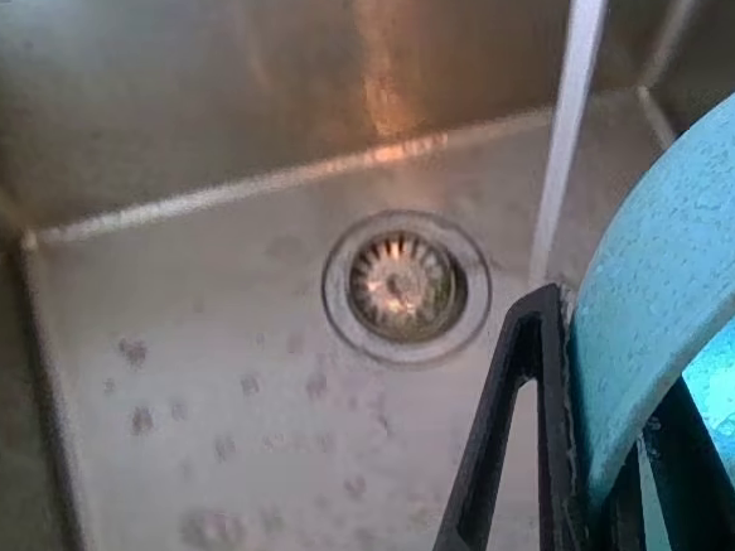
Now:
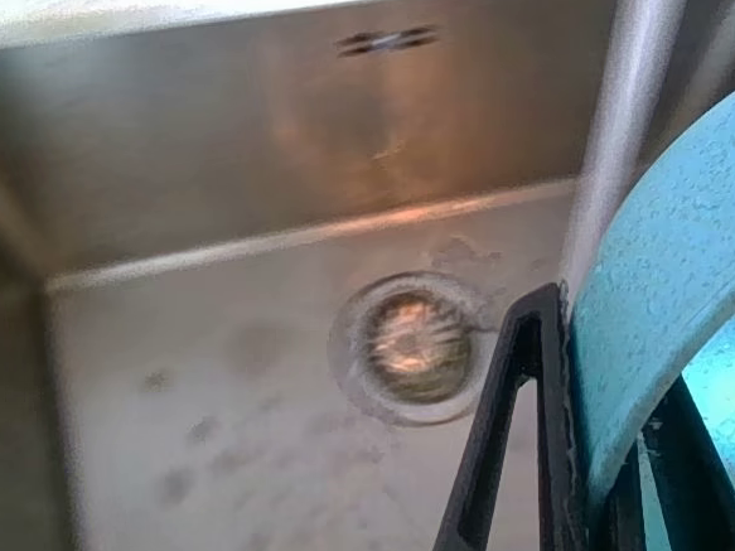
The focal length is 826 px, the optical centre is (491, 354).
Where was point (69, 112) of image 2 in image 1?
[23, 54]
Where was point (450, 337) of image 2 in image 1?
[439, 274]
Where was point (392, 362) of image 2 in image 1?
[383, 303]
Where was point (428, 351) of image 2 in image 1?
[417, 289]
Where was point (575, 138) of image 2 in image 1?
[551, 66]
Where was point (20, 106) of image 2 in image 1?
out of view
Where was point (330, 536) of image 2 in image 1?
[326, 482]
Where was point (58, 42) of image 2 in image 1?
out of view
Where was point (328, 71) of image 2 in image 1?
out of view
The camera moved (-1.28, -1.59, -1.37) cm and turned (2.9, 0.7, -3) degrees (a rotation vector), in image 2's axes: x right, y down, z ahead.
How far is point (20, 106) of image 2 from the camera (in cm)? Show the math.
Match in image 1: out of view, so can't triangulate
Depth by eye ≈ 42.8 cm
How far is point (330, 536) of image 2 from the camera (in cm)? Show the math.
Match in image 1: (326, 482)
Lens distortion: small
Without the rotation = (326, 482) rotated by (-2.9, -0.7, 3) degrees = (306, 516)
Disparity in x = 306 − 330 = -24 px
Pixels from centre = 306 − 491 = -185 px
Depth = (focal length × move right − pixels from centre × move ahead) ÷ disparity = (826 × (-1.28) − (-185) × (-1.37)) ÷ (-24) = (-1057.28 − 253.45) ÷ (-24) = -1310.73 ÷ (-24) = 54.6 cm
